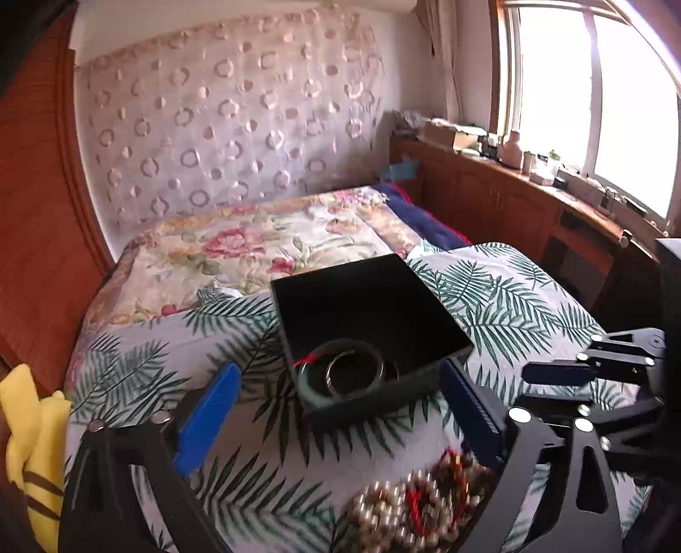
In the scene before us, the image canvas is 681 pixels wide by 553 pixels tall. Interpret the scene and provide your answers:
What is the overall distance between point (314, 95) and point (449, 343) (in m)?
1.970

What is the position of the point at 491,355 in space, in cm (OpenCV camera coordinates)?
(15.0, 6.6, 22.2)

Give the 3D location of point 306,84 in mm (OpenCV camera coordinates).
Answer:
(-241, -1458, 1434)

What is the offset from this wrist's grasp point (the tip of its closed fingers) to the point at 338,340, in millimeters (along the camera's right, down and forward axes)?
(-1, 10, 96)

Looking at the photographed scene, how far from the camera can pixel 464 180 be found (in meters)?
1.368

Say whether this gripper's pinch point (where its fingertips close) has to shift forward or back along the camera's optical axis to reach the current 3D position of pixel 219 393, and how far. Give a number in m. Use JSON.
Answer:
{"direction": "back", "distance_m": 0.042}

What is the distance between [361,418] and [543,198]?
4.322 feet

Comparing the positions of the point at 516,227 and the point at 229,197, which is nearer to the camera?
the point at 516,227

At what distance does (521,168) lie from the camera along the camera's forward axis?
3.819 ft

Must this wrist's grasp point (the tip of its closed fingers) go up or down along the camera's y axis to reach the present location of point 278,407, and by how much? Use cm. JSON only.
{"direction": "down", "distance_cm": 6.0}

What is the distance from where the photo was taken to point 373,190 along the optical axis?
1344mm

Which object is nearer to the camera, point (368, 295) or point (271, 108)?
point (368, 295)

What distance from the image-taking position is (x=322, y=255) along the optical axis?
2.860 feet

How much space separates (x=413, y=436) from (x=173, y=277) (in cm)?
89.3

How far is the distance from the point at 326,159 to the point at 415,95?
0.996m

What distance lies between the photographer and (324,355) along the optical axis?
221mm

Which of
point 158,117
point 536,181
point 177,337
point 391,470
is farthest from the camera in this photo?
point 158,117

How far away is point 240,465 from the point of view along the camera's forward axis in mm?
151

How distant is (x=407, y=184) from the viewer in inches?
66.79

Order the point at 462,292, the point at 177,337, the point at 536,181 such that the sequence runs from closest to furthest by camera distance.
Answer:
the point at 177,337
the point at 462,292
the point at 536,181

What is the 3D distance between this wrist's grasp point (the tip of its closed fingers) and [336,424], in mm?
69

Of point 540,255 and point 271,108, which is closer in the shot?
point 540,255

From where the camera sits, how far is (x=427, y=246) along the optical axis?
2.967 ft

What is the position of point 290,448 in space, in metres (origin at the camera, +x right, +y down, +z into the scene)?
(-0.037, 0.118, 0.166)

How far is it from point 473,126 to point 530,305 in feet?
6.342

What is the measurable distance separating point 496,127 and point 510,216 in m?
0.808

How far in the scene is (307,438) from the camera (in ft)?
0.566
